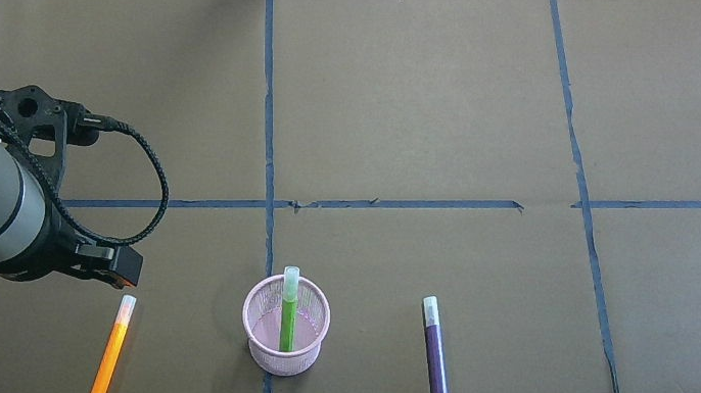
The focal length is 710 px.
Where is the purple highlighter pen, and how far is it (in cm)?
(431, 305), 85.2 cm
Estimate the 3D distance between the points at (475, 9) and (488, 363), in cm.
51.8
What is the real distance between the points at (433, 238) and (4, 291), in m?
0.525
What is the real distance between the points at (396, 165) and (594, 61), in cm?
32.3
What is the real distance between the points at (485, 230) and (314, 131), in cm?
25.5
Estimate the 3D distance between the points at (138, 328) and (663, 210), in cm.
66.6
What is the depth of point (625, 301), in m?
0.857
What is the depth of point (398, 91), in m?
0.963
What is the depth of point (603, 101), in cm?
95.5
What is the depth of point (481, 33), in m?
0.992
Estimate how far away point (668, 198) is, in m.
0.901
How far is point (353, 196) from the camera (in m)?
0.899
